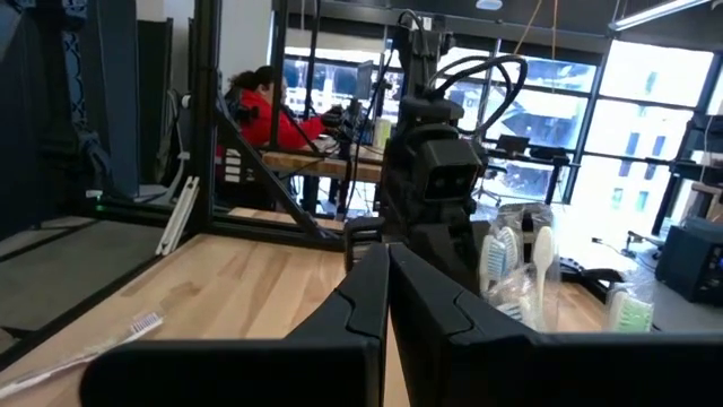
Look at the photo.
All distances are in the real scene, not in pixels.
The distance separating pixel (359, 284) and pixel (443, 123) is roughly twenty-six centimetres.
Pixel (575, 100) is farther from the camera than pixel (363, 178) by two hundred seventy-six centimetres.
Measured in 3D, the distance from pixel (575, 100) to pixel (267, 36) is three hundred sixty-one centimetres.
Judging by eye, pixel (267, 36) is three hundred forty-one centimetres from the camera.
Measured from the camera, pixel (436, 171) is twenty-seven centimetres away.
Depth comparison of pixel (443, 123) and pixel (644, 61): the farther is pixel (644, 61).
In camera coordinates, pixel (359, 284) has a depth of eight centimetres.
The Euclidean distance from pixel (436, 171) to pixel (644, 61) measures five hundred twenty-six centimetres.
